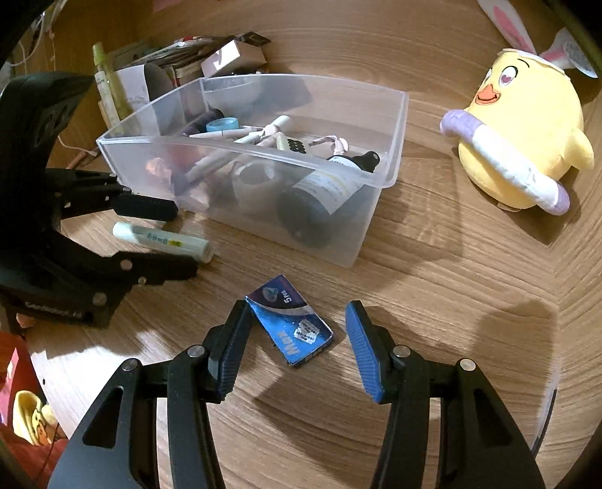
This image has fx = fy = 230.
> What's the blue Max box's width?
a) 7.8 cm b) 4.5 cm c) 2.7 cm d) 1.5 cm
c
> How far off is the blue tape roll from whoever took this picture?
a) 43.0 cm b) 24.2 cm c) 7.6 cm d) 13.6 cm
b
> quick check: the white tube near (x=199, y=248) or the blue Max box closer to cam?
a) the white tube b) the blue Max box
b
